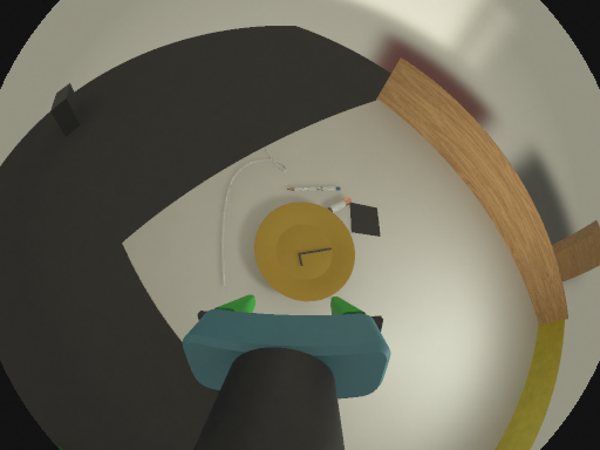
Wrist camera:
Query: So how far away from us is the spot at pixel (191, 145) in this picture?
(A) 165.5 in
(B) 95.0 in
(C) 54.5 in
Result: C
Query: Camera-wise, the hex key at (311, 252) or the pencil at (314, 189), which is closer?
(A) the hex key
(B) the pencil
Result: A
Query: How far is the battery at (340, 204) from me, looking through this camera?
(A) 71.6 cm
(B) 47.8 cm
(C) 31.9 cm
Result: B
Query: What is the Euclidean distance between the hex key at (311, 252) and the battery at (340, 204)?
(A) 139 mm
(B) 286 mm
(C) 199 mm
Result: A
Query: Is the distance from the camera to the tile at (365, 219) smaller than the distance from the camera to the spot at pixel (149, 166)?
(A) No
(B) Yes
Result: B
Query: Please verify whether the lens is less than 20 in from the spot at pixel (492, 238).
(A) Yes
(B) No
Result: B
